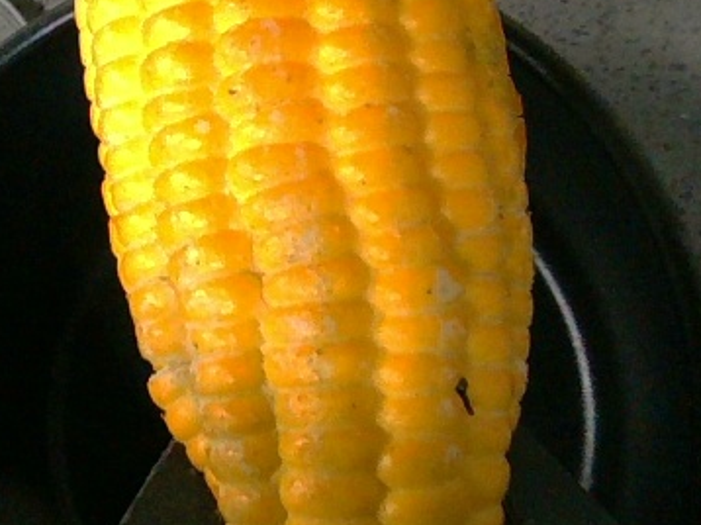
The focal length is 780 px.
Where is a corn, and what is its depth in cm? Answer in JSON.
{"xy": [308, 126], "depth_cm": 7.0}
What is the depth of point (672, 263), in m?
0.12
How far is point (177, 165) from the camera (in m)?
0.07
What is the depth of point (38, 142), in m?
0.17
